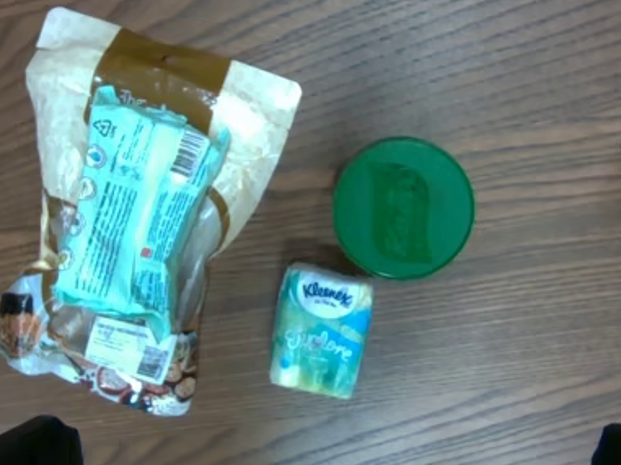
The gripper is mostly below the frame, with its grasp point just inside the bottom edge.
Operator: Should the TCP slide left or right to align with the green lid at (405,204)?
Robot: Right, as far as I can tell.
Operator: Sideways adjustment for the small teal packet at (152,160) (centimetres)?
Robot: It's 10 centimetres to the left.
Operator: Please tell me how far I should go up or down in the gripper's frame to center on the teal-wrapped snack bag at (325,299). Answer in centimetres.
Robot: It's 9 centimetres down in the gripper's frame.
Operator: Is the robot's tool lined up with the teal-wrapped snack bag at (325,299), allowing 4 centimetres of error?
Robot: no
